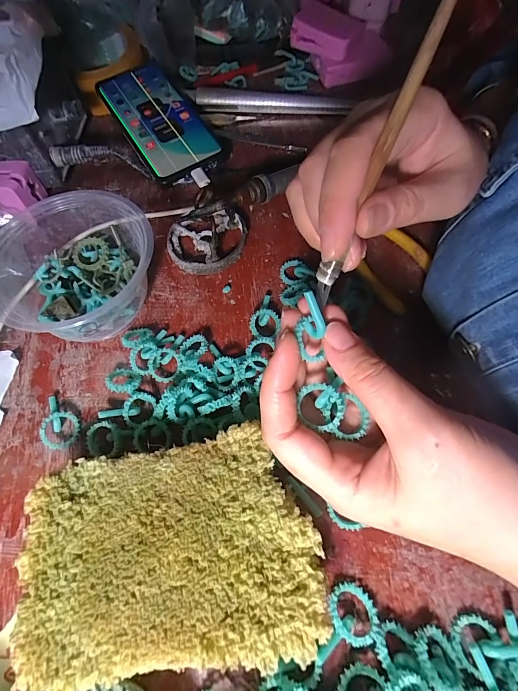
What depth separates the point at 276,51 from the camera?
0.424 m

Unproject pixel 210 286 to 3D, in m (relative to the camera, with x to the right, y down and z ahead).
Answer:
(-0.042, -0.050, 0.281)

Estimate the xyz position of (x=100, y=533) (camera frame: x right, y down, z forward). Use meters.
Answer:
(-0.078, 0.089, 0.172)

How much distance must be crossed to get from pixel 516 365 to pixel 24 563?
255mm

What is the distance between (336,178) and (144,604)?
20.3 cm

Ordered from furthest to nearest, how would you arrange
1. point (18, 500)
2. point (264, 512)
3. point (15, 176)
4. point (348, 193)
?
point (15, 176), point (18, 500), point (264, 512), point (348, 193)

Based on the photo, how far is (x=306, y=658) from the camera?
16.5 cm

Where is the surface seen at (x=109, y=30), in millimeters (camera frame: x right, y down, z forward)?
(-172, -361, 349)

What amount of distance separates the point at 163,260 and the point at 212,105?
0.697ft

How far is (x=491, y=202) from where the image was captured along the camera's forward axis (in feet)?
0.661

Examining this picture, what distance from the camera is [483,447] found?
0.146 metres

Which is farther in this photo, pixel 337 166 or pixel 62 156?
pixel 62 156

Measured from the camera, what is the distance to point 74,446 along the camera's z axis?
0.229 meters

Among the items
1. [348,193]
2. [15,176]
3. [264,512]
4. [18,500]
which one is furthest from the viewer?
[15,176]

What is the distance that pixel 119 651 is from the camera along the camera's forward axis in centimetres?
15.7

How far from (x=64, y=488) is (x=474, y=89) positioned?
260.6cm

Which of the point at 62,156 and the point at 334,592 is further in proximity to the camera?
the point at 62,156

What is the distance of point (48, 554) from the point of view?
0.171 meters

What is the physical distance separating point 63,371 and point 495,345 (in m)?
0.270

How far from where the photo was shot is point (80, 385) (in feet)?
0.802

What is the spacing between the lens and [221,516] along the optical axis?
0.590 ft

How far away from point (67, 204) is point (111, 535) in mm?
218

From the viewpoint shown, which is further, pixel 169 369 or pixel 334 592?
pixel 169 369
